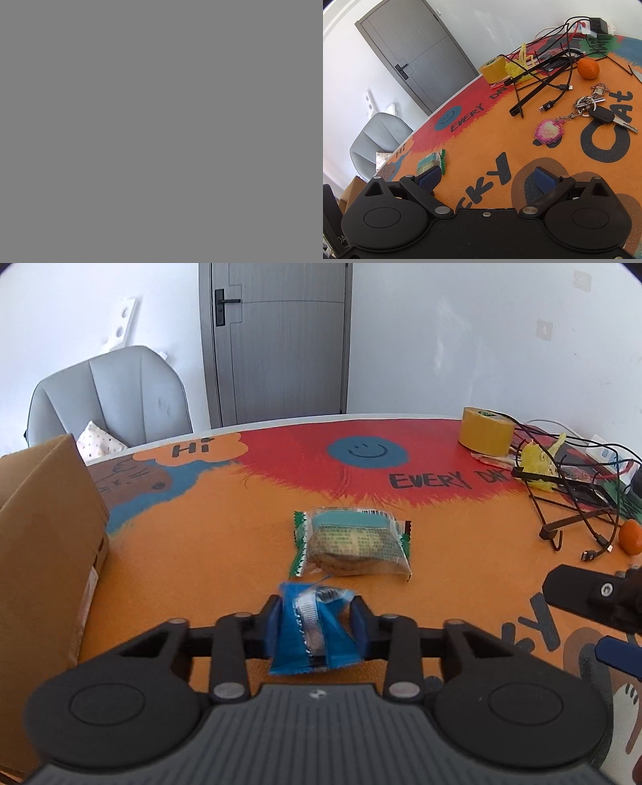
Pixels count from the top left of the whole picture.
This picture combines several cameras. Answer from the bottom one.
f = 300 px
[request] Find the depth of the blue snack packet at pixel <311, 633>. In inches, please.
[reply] 4.9 in
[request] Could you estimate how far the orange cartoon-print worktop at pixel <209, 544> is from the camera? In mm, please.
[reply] 210 mm
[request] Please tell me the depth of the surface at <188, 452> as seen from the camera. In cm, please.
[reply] 33.4 cm
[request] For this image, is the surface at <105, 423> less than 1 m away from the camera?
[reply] yes
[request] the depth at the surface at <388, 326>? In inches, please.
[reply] 43.5 in
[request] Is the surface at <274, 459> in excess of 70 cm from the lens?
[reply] no
